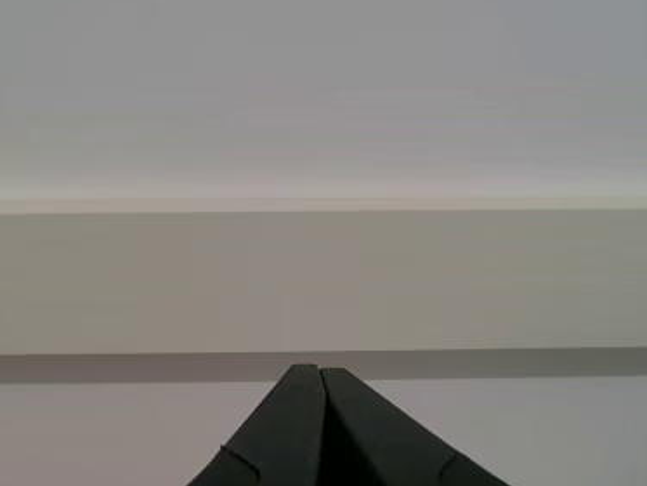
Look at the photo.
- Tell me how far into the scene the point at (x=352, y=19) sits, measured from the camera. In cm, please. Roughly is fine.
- 41 centimetres.
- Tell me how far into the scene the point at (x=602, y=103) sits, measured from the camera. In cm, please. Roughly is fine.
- 44 centimetres.
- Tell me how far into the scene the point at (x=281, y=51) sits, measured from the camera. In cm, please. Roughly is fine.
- 42 centimetres.
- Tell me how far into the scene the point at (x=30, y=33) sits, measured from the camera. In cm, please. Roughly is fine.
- 40 centimetres.
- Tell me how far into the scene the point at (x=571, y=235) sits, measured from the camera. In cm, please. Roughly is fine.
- 45 centimetres.
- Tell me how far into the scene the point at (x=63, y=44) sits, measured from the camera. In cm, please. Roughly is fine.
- 40 centimetres.
